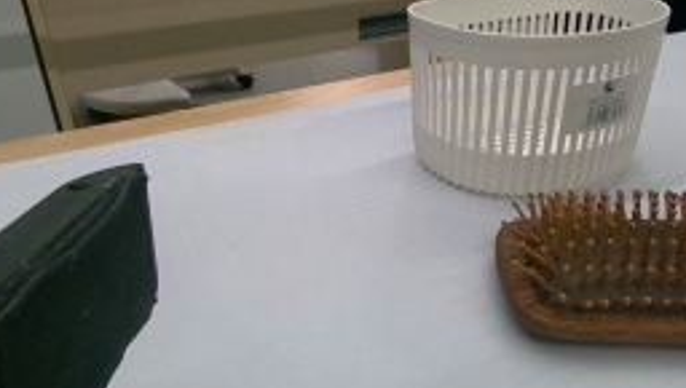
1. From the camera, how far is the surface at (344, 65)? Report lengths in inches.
approximately 83.2 in
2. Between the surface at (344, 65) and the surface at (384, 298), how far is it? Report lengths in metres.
approximately 1.913 m
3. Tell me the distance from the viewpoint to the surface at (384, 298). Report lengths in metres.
approximately 0.274 m
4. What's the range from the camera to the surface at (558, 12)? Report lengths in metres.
approximately 0.397 m
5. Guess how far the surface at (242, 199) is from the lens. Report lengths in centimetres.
approximately 35.7 cm
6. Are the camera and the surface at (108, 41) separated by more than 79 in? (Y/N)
N
